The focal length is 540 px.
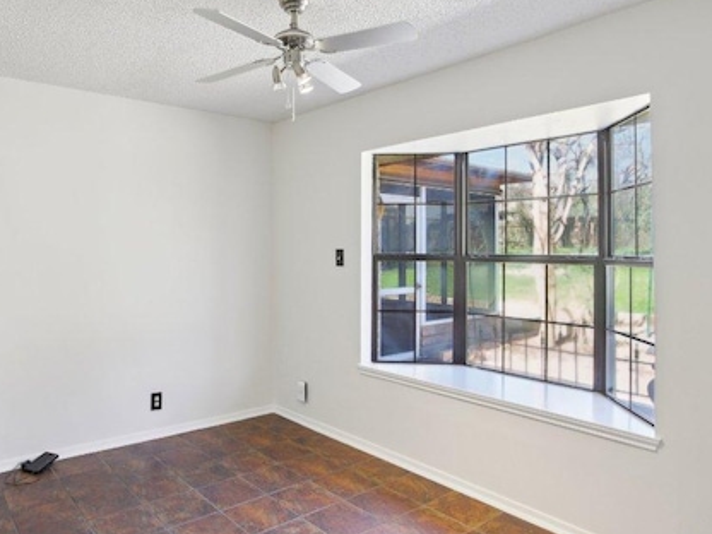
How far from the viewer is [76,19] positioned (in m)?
2.31

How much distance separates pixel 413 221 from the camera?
382 cm

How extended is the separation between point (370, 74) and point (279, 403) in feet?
8.75

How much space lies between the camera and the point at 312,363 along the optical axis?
410cm

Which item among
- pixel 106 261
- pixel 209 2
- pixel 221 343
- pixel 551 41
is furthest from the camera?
pixel 221 343

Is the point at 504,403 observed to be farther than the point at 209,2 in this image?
Yes

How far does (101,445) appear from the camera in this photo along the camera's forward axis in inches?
137

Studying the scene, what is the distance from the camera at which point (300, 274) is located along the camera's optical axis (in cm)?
417

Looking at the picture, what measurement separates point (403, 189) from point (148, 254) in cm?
188

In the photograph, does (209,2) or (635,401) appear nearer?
(209,2)

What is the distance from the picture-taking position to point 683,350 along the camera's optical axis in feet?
7.71

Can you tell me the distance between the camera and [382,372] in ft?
11.7

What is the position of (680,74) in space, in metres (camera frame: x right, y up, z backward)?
(1.29, 0.78, -2.33)

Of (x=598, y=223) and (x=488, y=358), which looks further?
(x=488, y=358)

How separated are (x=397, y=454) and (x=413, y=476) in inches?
8.4

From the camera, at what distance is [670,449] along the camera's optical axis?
2380 millimetres

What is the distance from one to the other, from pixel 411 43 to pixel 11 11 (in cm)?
189

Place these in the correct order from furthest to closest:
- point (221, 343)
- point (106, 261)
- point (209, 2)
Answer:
point (221, 343) > point (106, 261) > point (209, 2)

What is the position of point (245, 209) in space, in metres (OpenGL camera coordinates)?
(-0.91, 0.46, -4.26)

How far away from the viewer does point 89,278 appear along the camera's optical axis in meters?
3.42

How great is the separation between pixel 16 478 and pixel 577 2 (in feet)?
12.5

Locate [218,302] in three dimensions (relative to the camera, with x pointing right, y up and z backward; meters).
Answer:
(-1.09, -0.27, -4.11)

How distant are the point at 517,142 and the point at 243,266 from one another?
220 centimetres
